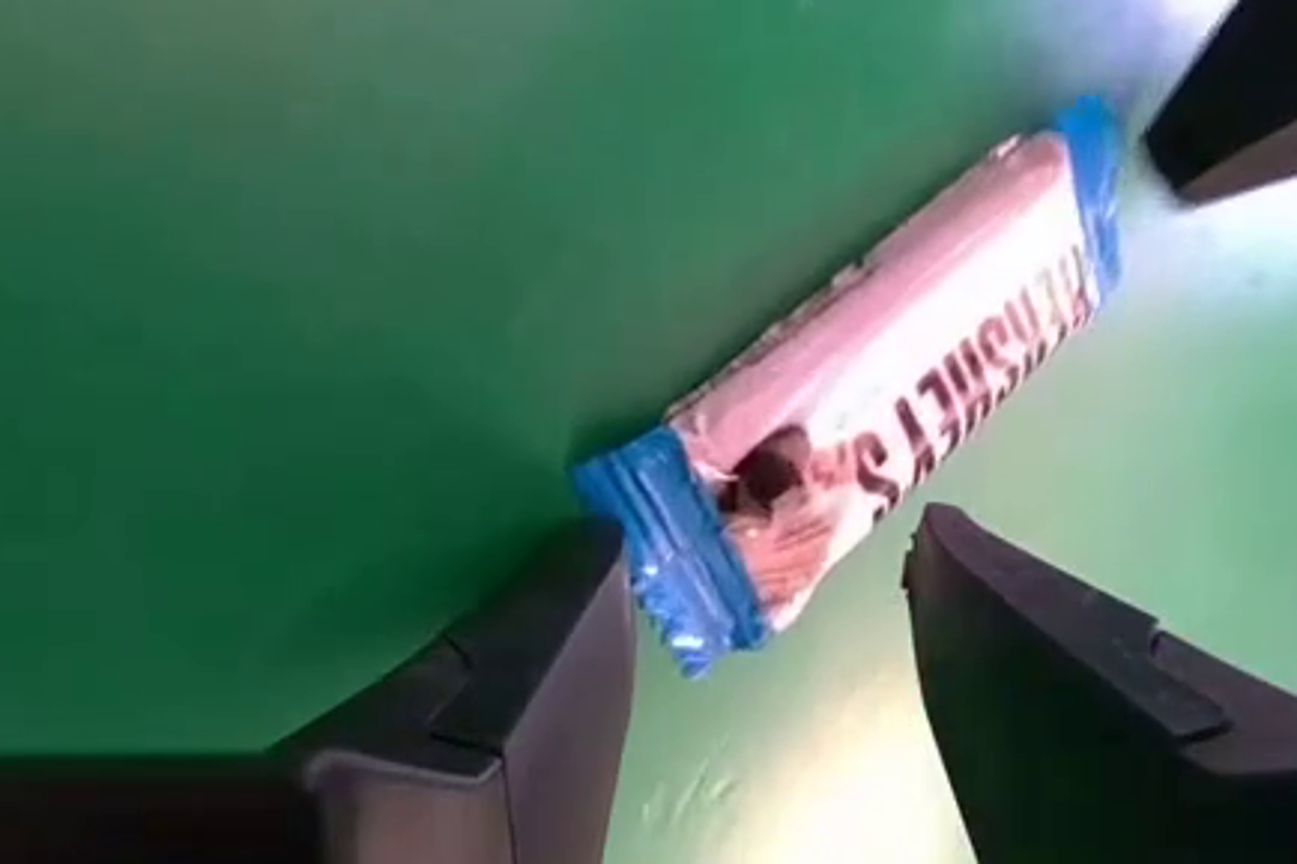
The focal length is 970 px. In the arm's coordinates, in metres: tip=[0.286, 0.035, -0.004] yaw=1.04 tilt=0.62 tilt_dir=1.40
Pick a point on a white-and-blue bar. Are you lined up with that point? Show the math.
White-and-blue bar: pixel (880, 402)
Spot straight below the gripper: (779, 548)
Gap right in the image: about 0.011 m
Gap up in the image: about 0.016 m
Image right, in the arm's axes = (cos(yaw), sin(yaw)) = (cos(1.04), sin(1.04)) = (0.506, 0.862)
Image up, in the arm's axes = (-sin(yaw), cos(yaw)) = (-0.862, 0.506)
Move = gap right * image right + gap up * image up = 0.011 * (0.506, 0.862) + 0.016 * (-0.862, 0.506) = (-0.008, 0.018) m
Target = tip + move = (0.286, 0.035) + (-0.008, 0.018) = (0.278, 0.053) m
Distance to move = sqrt((-0.008)^2 + 0.018^2) = 0.01970 m
Lined up (within 0.02 m)? 0.01970 < 0.02, so yes
